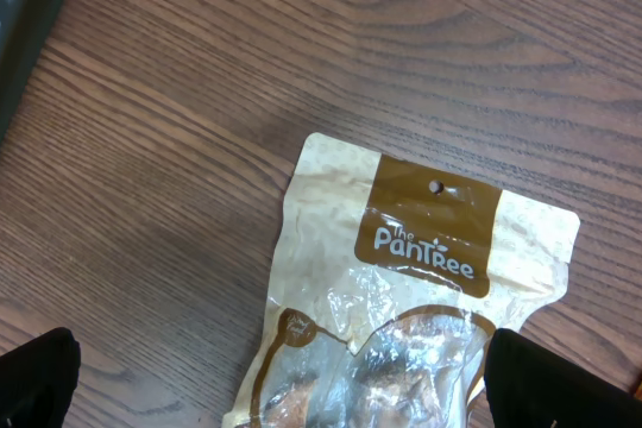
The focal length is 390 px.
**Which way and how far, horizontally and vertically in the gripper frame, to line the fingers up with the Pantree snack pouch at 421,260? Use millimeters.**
right by 75 mm / down by 36 mm

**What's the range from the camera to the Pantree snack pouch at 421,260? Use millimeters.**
197 mm

